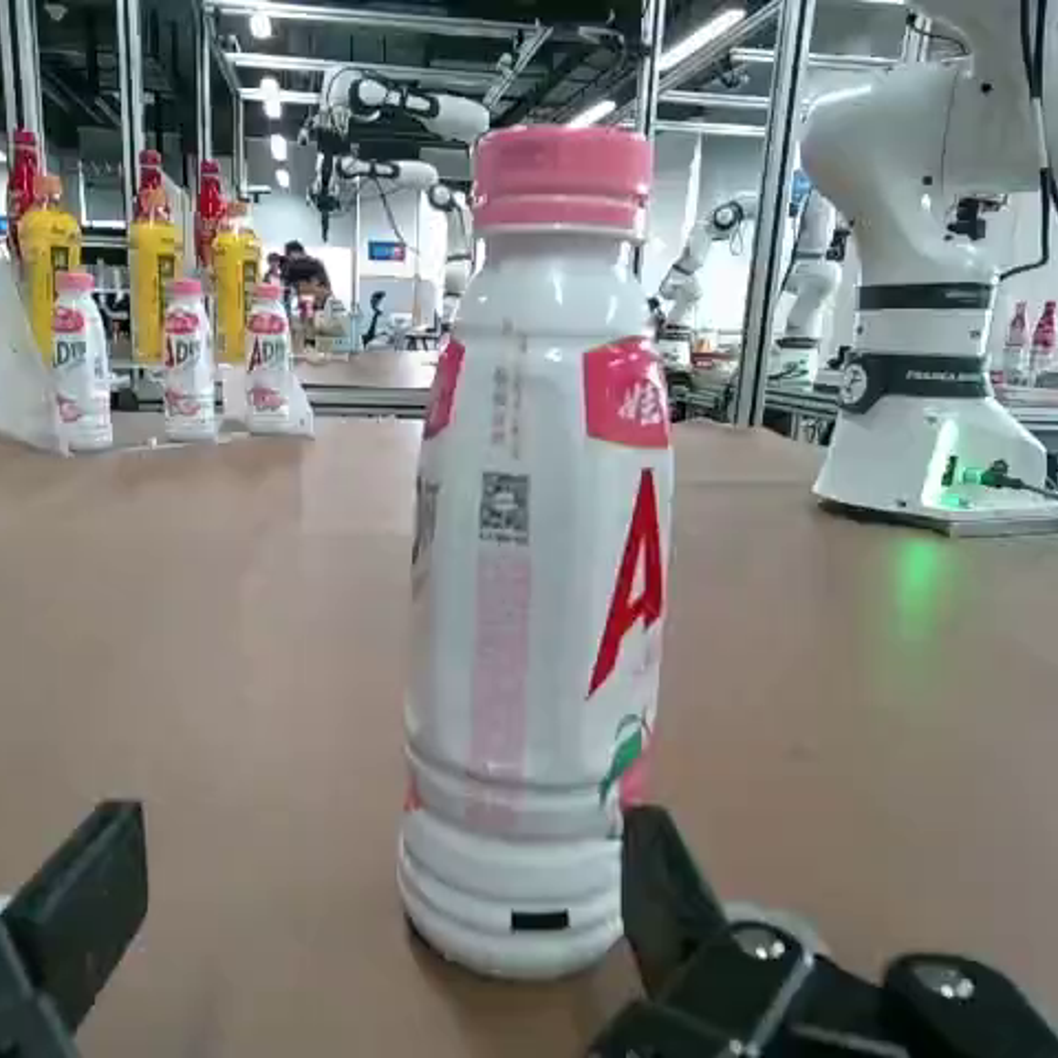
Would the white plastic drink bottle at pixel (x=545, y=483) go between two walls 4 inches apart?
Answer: Yes
